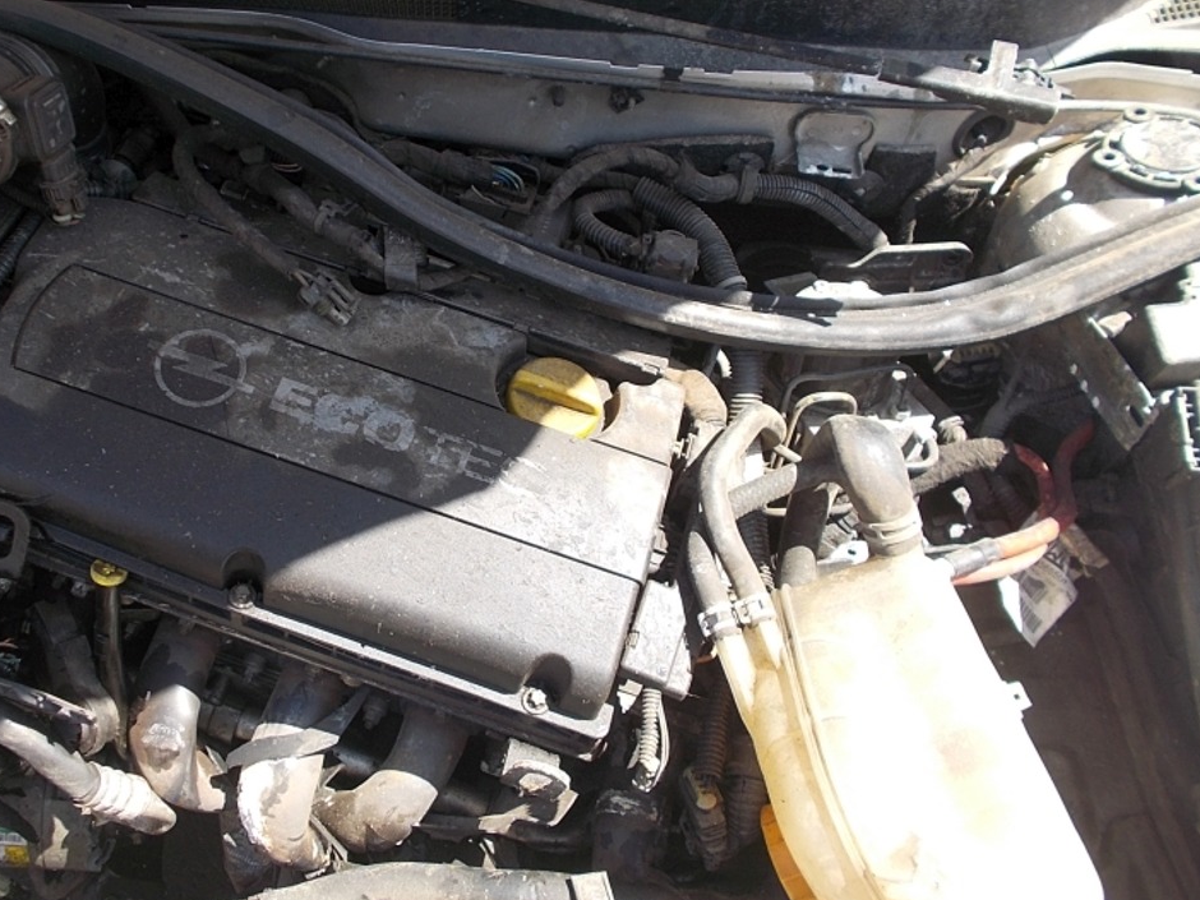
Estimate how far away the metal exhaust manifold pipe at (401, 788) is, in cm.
74.5
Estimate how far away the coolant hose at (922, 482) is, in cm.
81.0
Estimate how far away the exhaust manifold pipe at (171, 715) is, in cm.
81.6
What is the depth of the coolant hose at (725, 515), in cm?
72.5
